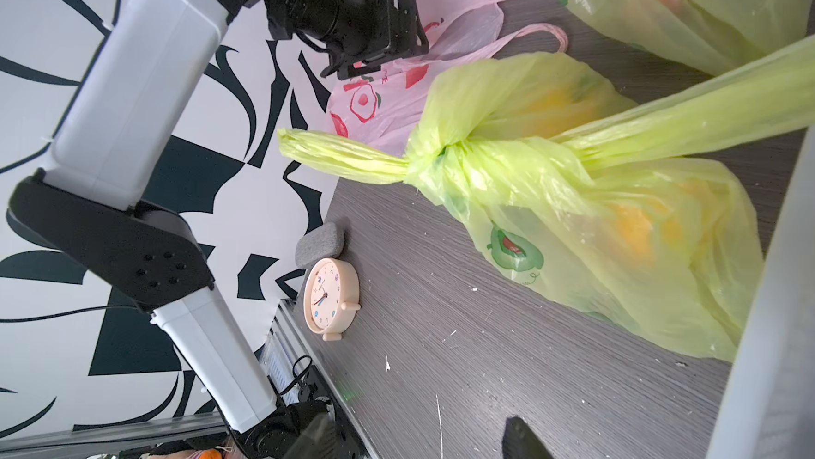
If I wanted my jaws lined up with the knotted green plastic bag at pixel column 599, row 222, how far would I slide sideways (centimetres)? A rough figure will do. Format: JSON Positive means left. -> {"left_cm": -8}
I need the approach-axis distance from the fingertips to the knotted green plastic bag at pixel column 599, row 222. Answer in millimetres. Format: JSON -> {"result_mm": 83}
